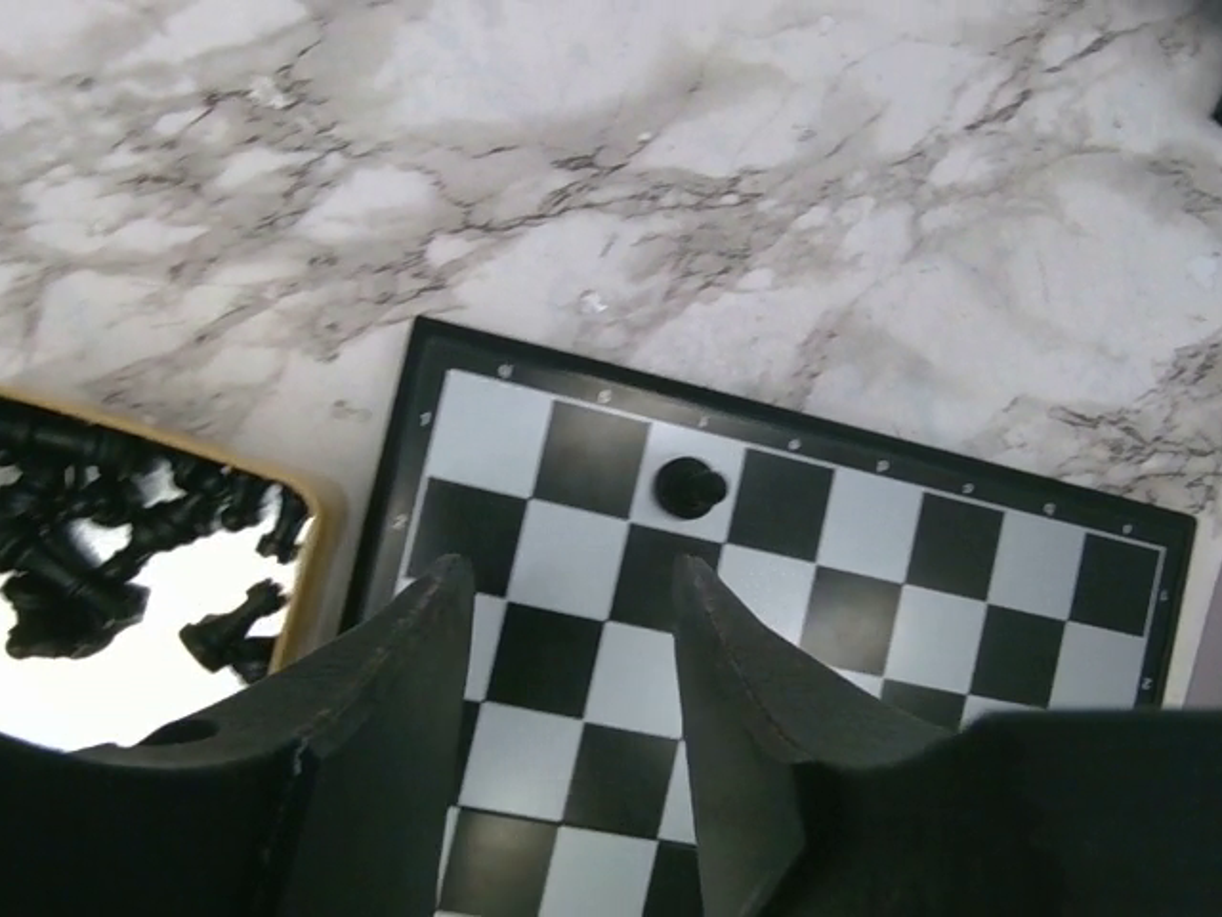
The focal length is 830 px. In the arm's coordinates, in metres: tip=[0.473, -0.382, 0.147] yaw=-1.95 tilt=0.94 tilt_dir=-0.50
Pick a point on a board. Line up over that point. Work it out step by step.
Board: at (970, 581)
Going straight down, the gripper lands at: (526, 550)
Offset right in the picture ≈ 0.149 m
Offset up in the picture ≈ -0.013 m
Picture right, in the arm's axes = (cos(yaw), sin(yaw)) = (cos(-1.95), sin(-1.95)) = (-0.370, -0.929)
Picture up, in the arm's axes = (-sin(yaw), cos(yaw)) = (0.929, -0.370)
Move = offset right × picture right + offset up × picture up = 0.149 × (-0.370, -0.929) + (-0.013) × (0.929, -0.370) = (-0.067, -0.134) m
Goal = tip + move = (0.473, -0.382) + (-0.067, -0.134) = (0.406, -0.516) m
Length of the move = √((-0.067)² + (-0.134)²) = 0.150 m
Lined up already (within 0.02 m)? 0.150 ≥ 0.02, so no
